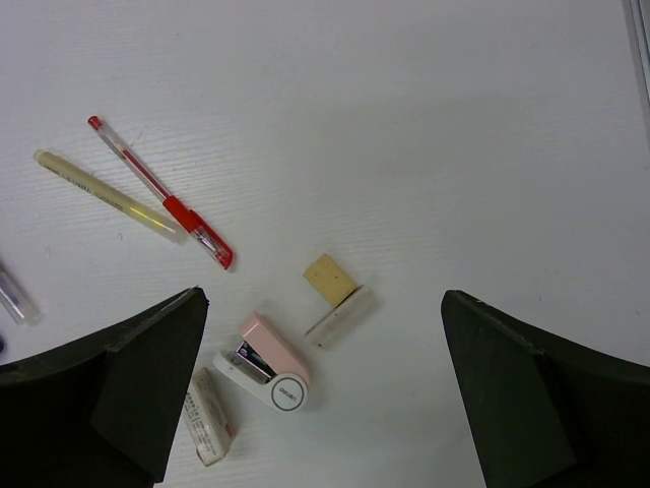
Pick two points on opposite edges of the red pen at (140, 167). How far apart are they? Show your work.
Real span ≈ 14.6 cm
Edge pixels: (91, 116), (231, 263)
Apparent span = sqrt((231 - 91)^2 + (263 - 116)^2) = 203 px
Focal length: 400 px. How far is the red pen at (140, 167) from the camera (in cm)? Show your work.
Distance from the camera = focal length * real span / apparent span = 400 * 14.6 / 203 = 28.8 cm
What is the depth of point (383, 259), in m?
0.28
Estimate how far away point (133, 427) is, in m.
0.10
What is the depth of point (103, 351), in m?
0.09
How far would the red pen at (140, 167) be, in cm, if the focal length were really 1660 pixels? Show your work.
Distance from the camera = focal length * real span / apparent span = 1660 * 14.6 / 203 = 119.4 cm
